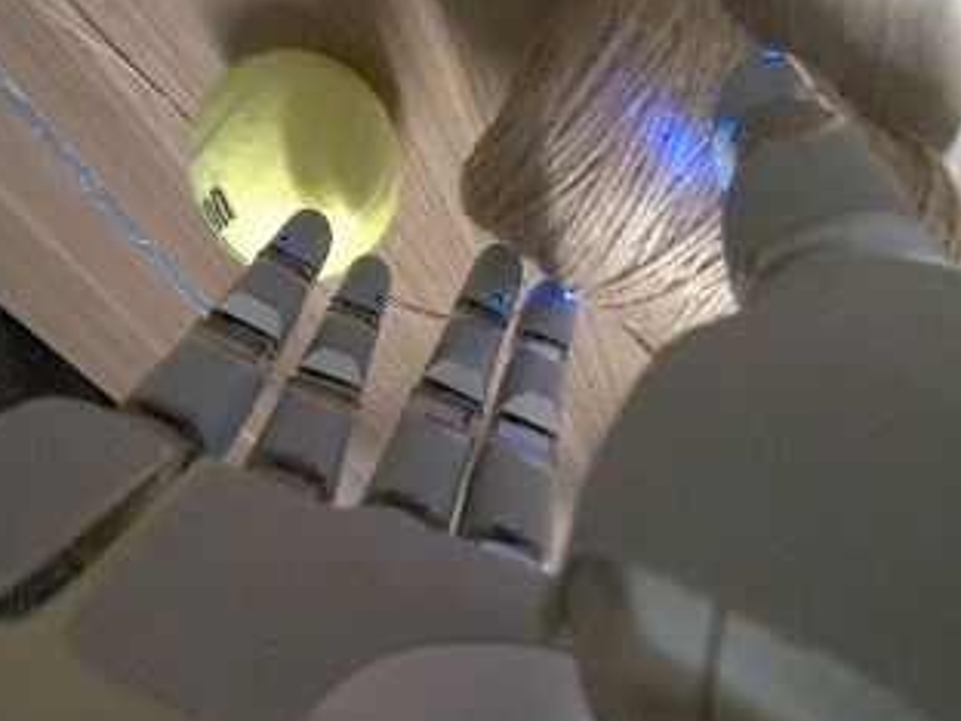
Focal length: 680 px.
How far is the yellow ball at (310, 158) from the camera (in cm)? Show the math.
Physical size ~ 6.3 cm
Edge pixels: (192, 142), (403, 171)
Size in pixels = sqrt((403 - 192)**2 + (171 - 142)**2) = 213 px
Depth = focal length * physical size / size in pixels = 680 * 6.3 / 213 = 20.1 cm
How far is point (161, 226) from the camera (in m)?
0.359
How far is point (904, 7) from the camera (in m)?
0.153
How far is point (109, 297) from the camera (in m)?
0.467
